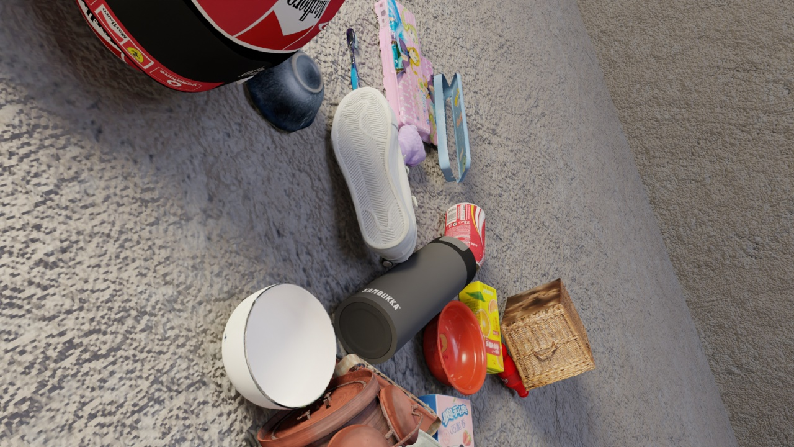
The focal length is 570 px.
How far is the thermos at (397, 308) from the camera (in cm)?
73.1
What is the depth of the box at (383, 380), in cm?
66.5
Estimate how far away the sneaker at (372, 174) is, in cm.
74.1
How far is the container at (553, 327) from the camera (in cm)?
95.3
